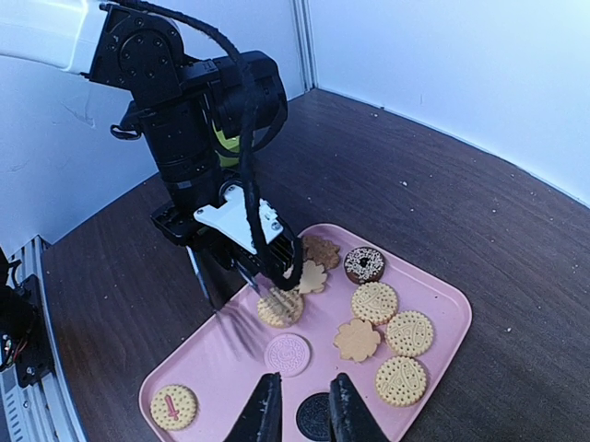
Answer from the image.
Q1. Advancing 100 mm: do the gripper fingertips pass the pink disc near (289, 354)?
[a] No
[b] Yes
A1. a

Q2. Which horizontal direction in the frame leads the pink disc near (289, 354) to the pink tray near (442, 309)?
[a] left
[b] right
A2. b

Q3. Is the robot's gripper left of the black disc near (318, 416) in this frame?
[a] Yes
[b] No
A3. a

